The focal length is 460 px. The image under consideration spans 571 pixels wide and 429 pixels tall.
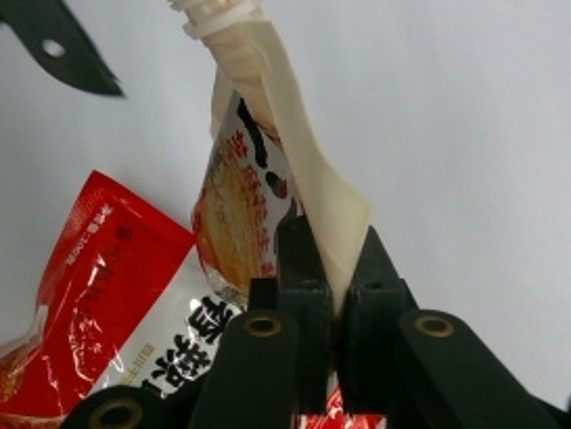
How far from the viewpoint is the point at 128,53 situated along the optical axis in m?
0.278

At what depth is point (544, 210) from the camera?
331 millimetres

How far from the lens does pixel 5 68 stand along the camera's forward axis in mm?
259

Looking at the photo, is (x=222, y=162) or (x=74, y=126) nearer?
(x=222, y=162)

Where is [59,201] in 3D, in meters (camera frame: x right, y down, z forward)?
(-0.126, -0.007, 0.252)

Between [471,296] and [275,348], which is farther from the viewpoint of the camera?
[471,296]

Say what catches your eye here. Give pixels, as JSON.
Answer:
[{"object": "pouch", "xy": [302, 199]}]

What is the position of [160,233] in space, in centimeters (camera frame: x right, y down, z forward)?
(-7.0, 1.0, 25.2)

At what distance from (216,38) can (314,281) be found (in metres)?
0.047

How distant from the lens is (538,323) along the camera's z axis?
31.3cm

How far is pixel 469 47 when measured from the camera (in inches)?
13.41

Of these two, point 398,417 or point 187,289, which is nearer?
point 398,417

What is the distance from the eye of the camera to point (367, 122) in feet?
1.012

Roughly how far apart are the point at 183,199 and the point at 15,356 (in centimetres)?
11.7

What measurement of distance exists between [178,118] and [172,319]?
0.120m

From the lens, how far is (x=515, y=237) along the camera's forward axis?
0.320 metres

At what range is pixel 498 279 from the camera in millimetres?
311

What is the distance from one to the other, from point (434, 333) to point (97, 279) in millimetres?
201
